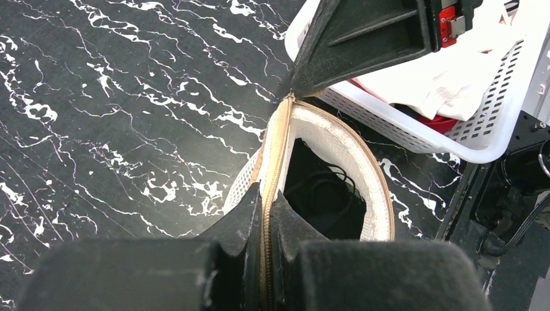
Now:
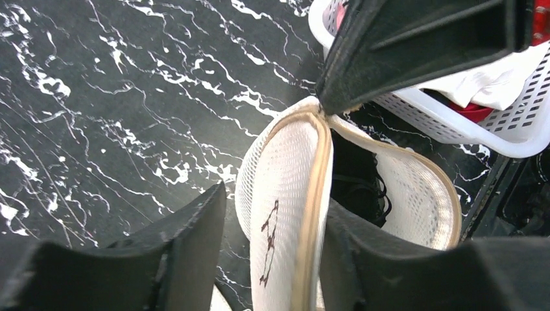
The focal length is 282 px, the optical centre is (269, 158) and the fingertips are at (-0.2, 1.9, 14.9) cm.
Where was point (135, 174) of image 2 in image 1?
[123, 194]
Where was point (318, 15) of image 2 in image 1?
[294, 40]
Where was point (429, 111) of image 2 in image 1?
[398, 123]
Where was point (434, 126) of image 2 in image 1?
[406, 137]
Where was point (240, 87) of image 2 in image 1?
[224, 107]
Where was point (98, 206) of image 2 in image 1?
[86, 227]
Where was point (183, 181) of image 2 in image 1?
[170, 199]
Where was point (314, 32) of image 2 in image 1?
[290, 54]
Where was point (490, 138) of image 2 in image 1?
[455, 146]
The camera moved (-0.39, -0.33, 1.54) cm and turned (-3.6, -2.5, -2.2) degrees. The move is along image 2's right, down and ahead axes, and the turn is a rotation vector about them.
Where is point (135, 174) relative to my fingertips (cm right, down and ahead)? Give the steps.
In image 1: (123, 194)
Lens distortion: small
With the camera's turn undone = (123, 194) rotated by (3.6, 2.5, 2.2) degrees = (138, 170)
Parallax in y = 170 - 174 = -4 px, too small to triangulate
Depth by eye ≈ 33.6 cm
Right of the camera ≈ -16.1 cm
Down from the camera ≈ 2.0 cm
Offset = (right, down, depth) - fingertips = (-16.1, 2.0, 33.6) - (-0.2, 1.9, 14.9) = (-15.9, 0.1, 18.7) cm
If I closed now, would that point be between the fingertips? no
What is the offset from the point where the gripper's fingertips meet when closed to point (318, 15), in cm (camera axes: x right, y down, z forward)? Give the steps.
In image 1: (294, 40)
Lens distortion: small
With the camera's turn undone = (294, 40) rotated by (3.6, 2.5, 2.2) degrees = (312, 19)
Parallax in x = 312 - 318 = -6 px, too small to triangulate
Depth by eye ≈ 27.8 cm
Right of the camera = (x - centre x) * depth / focal length = (318 - 269) * 27.8 / 282 = 4.8 cm
Down from the camera = (y - centre y) * depth / focal length = (15 - 158) * 27.8 / 282 = -14.1 cm
Offset = (right, down, depth) - fingertips = (4.8, -14.1, 27.8) - (-0.2, 1.9, 14.9) = (5.0, -16.0, 12.9) cm
If I closed now, would that point be between the fingertips? no
